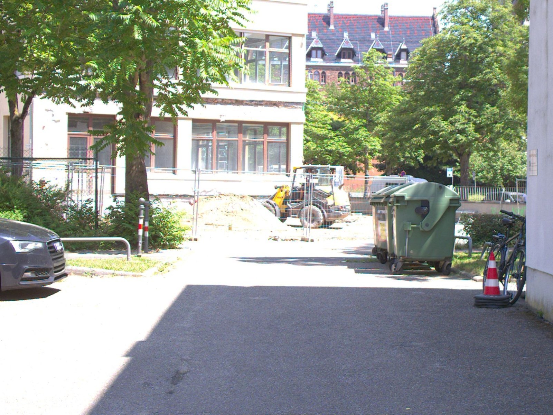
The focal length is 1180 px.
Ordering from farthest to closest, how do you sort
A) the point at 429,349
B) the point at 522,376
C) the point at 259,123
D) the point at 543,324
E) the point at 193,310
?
the point at 259,123 → the point at 193,310 → the point at 543,324 → the point at 429,349 → the point at 522,376

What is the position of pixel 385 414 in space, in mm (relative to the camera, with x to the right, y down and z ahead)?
(696, 1309, 7548)

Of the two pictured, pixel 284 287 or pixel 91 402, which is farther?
pixel 284 287

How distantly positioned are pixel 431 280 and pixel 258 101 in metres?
38.4

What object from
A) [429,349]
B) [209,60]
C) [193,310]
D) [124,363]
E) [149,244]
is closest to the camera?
[124,363]

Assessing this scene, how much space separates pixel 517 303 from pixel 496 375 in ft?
15.2

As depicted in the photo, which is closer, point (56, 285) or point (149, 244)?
point (56, 285)

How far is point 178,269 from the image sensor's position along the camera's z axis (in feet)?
62.1

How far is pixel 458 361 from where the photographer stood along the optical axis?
960 centimetres

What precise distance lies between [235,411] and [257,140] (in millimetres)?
48557

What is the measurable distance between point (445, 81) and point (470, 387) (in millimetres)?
58117

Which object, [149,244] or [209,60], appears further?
[149,244]

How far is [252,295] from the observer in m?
14.7

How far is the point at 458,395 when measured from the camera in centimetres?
819

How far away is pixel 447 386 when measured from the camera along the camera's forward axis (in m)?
8.53

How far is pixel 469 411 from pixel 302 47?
49638mm

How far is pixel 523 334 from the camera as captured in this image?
1139 cm

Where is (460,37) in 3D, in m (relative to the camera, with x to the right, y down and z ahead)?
(9.89, -9.09, 63.43)

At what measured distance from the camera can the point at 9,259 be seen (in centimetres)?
1355

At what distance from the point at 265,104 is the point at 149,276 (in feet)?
128

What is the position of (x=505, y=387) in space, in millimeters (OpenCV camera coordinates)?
(1653, 1291, 8545)

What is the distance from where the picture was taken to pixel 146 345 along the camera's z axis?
10549 millimetres

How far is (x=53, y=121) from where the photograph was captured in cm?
5084
